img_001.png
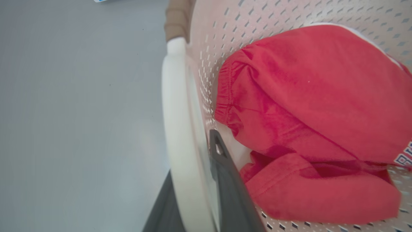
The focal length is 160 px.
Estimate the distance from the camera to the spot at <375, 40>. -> The camera is 178 mm from the spot at <375, 40>.
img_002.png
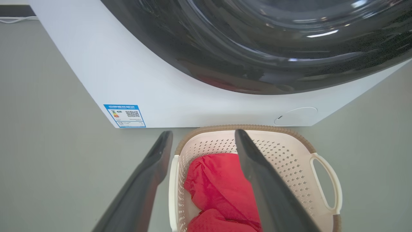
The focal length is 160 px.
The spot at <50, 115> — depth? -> That's 405 mm.
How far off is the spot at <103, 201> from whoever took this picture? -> The depth is 352 mm.
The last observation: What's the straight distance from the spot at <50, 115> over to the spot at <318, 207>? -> approx 672 mm
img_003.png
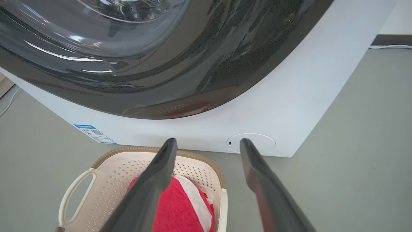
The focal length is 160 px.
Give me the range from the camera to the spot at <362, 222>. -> The spot at <362, 222> sits about 338 mm away.
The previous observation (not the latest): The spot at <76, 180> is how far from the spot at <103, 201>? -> I get 81 mm.
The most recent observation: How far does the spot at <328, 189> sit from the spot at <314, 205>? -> The distance is about 57 mm.
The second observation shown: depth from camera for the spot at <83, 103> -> 439 mm.
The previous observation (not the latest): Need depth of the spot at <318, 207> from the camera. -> It's roughly 311 mm from the lens.
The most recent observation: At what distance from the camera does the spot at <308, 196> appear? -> The camera is 384 mm from the spot at <308, 196>.
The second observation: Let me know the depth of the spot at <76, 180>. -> It's 358 mm away.
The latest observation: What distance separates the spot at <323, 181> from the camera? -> Close to 396 mm.
